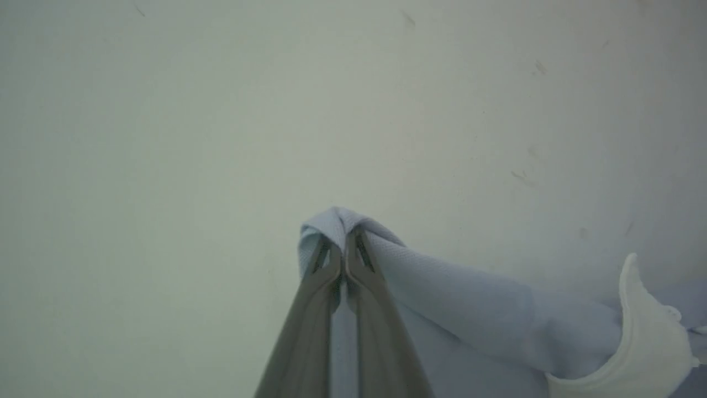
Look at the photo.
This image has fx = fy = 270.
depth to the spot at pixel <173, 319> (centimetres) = 25
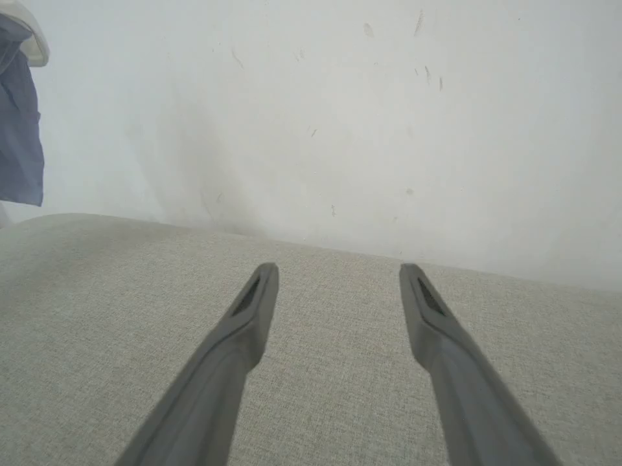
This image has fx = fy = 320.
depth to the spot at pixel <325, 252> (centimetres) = 40
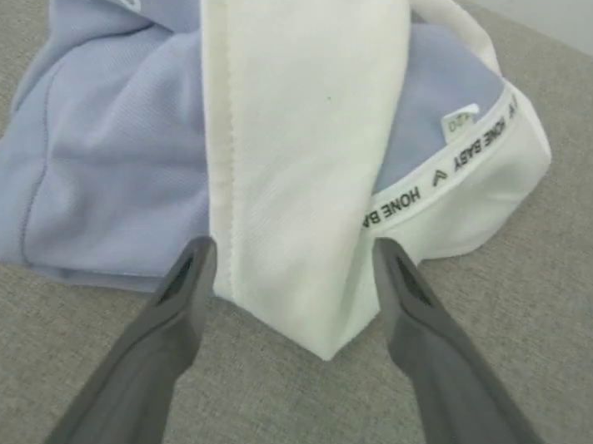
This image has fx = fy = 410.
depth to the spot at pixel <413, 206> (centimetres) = 12
